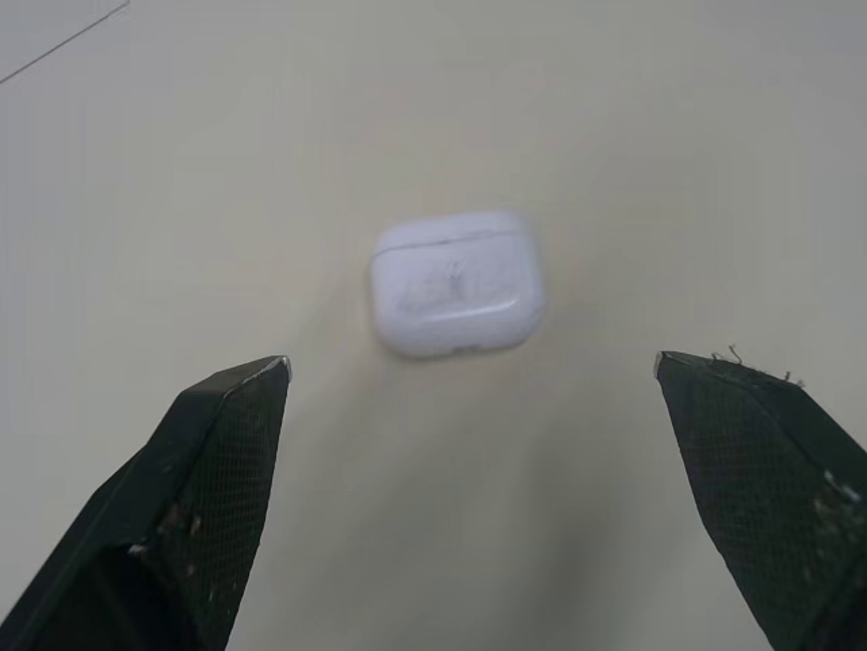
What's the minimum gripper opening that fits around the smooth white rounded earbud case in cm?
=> 5 centimeters
